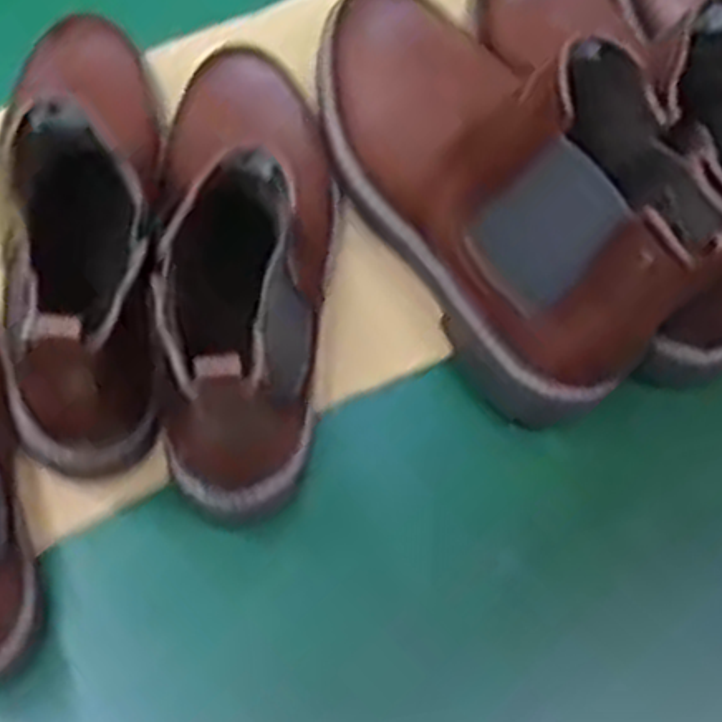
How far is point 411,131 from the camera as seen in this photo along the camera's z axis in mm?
675

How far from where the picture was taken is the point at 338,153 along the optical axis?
693 millimetres

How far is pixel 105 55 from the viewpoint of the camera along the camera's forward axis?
26.96 inches

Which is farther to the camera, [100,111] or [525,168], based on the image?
[100,111]

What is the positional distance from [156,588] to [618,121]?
322 millimetres

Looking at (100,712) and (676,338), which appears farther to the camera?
(676,338)

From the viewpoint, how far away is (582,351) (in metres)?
0.601

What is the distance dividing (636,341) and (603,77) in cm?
12.1

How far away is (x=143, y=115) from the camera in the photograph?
69.3 centimetres

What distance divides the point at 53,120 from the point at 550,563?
345 millimetres

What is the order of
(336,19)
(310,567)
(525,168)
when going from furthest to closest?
1. (336,19)
2. (310,567)
3. (525,168)

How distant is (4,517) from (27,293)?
0.405ft

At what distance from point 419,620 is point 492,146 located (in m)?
0.250

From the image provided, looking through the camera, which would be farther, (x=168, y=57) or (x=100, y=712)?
(x=168, y=57)

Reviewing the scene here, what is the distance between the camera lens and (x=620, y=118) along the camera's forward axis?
1.901ft

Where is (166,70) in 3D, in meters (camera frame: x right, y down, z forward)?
(-0.114, -0.168, 0.712)

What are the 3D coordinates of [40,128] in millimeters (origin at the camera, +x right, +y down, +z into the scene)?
(-141, -102, 530)

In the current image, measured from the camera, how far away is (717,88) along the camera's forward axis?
0.629 metres

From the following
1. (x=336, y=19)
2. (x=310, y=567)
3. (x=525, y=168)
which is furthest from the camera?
(x=336, y=19)

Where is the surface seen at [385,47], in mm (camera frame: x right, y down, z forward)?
(12, -176, 703)

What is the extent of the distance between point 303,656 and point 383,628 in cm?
4.6

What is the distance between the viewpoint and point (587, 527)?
2.178 feet

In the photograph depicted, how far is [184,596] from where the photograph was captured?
2.053 ft
